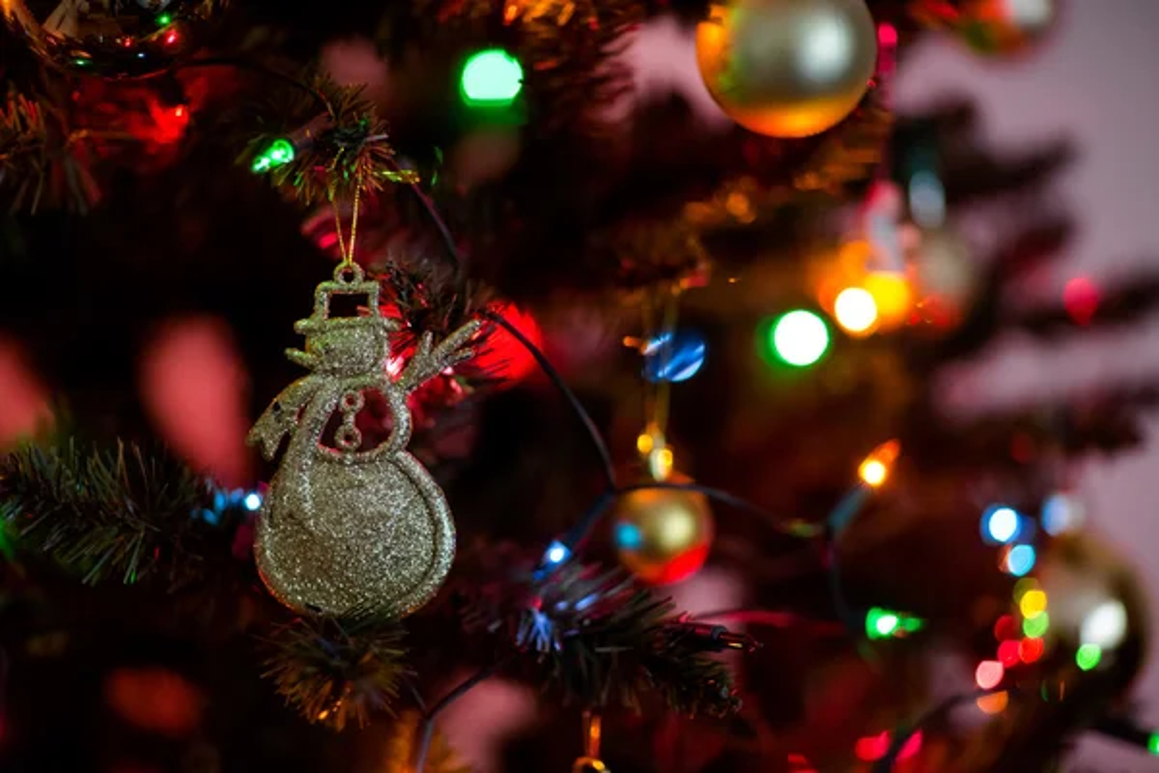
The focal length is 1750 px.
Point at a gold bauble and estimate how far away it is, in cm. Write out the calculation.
Position in the image: (1094, 607)
Opposite edges: (1063, 536), (1127, 685)
Apparent span = √((1127 − 1063)² + (685 − 536)²) = 162 px
True span ≈ 7.1 cm
Depth = focal length × true span / apparent span = 1750 × 7.1 / 162 = 76.7 cm
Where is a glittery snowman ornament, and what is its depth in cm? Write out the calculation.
Position in the image: (350, 486)
Opposite edges: (350, 613), (354, 265)
Apparent span = √((354 − 350)² + (613 − 265)²) = 348 px
True span ≈ 9.5 cm
Depth = focal length × true span / apparent span = 1750 × 9.5 / 348 = 47.8 cm
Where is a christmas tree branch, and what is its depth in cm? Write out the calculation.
Position in the image: (597, 638)
Opposite edges: (458, 586), (733, 690)
Apparent span = √((733 − 458)² + (690 − 586)²) = 294 px
True span ≈ 8.2 cm
Depth = focal length × true span / apparent span = 1750 × 8.2 / 294 = 48.8 cm
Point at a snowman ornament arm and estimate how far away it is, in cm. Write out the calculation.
Position in the image: (437, 356)
Opposite edges: (398, 385), (481, 323)
Apparent span = √((481 − 398)² + (385 − 323)²) = 104 px
True span ≈ 2.8 cm
Depth = focal length × true span / apparent span = 1750 × 2.8 / 104 = 47.1 cm
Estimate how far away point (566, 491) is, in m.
0.773
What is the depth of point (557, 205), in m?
0.653
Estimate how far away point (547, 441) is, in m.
0.782
